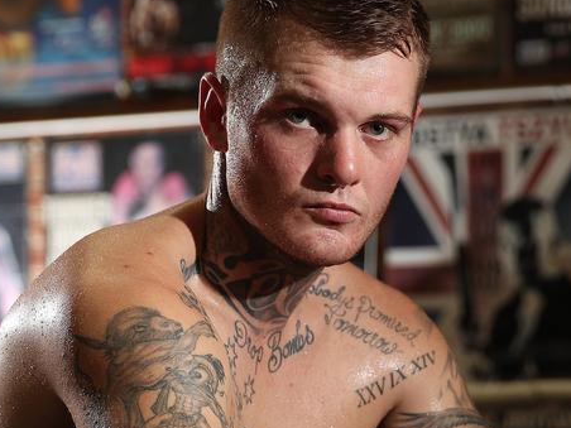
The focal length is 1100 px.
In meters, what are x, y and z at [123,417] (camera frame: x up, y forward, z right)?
(-0.21, 1.15, -0.17)

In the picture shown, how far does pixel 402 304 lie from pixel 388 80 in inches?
19.5

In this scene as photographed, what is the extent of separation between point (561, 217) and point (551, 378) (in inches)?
20.7

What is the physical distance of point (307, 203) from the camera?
1.34 m

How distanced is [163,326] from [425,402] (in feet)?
1.94

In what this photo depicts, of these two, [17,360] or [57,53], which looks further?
[57,53]

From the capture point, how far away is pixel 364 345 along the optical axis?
1.63 metres

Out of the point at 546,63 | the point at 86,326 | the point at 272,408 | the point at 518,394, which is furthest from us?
the point at 546,63

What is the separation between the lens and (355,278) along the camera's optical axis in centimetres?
173

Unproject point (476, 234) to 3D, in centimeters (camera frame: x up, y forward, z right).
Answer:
(-7, 370, 64)

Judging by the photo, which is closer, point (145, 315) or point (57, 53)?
point (145, 315)

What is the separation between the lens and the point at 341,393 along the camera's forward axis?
1.60 m

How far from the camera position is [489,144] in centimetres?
371

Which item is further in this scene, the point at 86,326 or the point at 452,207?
the point at 452,207

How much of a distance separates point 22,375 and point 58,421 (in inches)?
2.9

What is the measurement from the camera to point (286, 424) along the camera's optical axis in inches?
60.0

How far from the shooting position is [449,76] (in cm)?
374

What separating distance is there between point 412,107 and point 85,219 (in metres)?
2.89

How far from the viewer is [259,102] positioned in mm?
1361

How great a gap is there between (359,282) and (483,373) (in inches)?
81.4

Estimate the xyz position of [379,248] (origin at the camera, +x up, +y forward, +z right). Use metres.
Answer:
(-0.12, 3.78, 0.32)

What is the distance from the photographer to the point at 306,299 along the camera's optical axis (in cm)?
162

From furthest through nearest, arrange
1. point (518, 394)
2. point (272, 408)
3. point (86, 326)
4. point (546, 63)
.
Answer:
point (546, 63), point (518, 394), point (272, 408), point (86, 326)
